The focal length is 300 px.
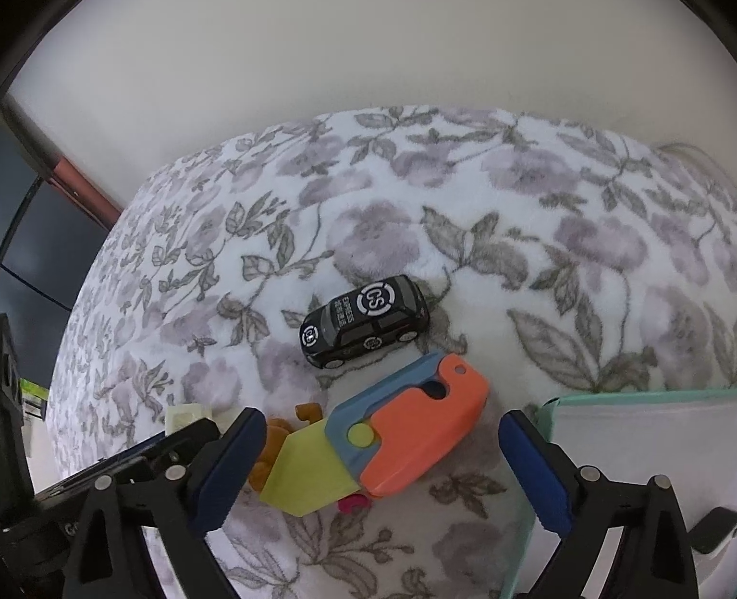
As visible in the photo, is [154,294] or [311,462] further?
[154,294]

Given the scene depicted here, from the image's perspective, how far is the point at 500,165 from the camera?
193mm

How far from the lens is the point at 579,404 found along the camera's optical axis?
0.320 ft

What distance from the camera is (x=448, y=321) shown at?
0.509 feet

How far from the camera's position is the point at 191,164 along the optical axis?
1.403ft

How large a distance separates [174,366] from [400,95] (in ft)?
1.186

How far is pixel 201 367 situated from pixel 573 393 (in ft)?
0.809

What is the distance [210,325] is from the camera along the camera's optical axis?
0.209 m

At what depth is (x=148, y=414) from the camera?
7.78 inches

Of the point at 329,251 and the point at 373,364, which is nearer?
the point at 373,364

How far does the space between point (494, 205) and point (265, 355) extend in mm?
180

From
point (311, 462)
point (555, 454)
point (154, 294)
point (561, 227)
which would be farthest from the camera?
point (154, 294)

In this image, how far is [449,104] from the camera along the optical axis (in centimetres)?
25.4

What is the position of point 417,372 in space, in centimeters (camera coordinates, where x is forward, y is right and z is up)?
(12.6, 2.1, -3.2)

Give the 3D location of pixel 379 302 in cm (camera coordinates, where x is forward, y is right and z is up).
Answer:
(14.4, 0.5, -0.1)

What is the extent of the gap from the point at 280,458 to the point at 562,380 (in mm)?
138

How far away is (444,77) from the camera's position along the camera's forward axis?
0.243 metres

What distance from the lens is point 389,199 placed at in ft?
0.681

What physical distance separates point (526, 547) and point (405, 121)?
1.129 feet

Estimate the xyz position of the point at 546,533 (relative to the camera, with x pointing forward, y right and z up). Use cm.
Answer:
(8.6, 8.4, -10.8)

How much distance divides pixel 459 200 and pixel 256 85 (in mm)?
356

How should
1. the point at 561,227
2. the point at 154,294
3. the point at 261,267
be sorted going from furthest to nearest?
the point at 154,294 → the point at 261,267 → the point at 561,227

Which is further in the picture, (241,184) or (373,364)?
(241,184)
